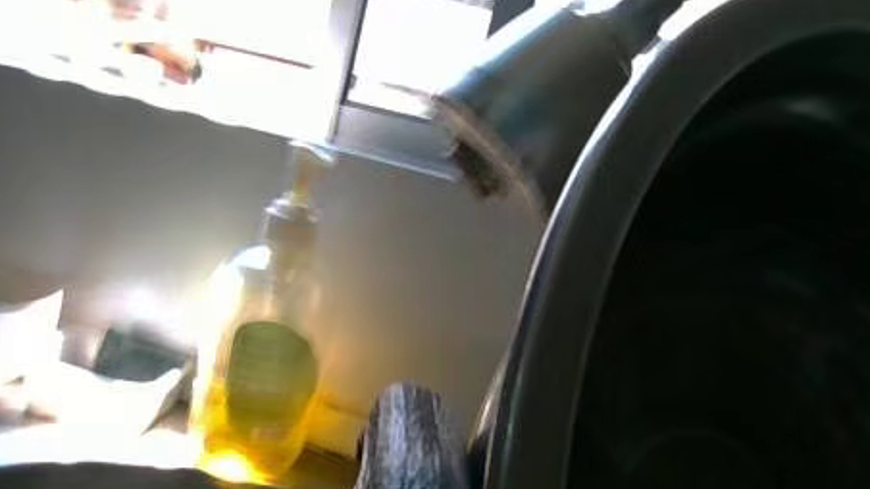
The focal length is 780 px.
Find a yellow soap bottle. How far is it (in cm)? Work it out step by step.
Position in the image: (256, 380)
Edges: (244, 479), (280, 196)
Size in the image = √((280 - 244)² + (479 - 196)²) = 285 px
Actual size ≈ 16.3 cm
Distance from the camera = focal length × actual size / size in the image = 780 × 16.3 / 285 = 44.6 cm
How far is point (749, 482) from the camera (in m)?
0.15
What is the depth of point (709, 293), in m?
0.14
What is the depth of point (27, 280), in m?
0.54
